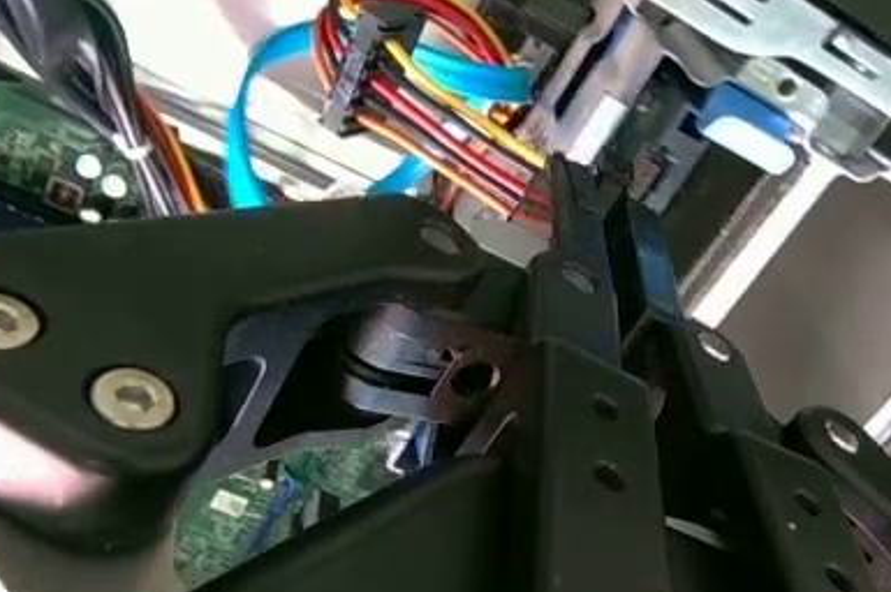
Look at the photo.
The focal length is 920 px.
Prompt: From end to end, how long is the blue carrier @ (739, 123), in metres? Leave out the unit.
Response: 0.018

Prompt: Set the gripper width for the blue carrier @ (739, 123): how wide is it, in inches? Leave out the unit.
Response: 0.4

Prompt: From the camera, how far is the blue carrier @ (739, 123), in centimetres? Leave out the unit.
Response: 15.5

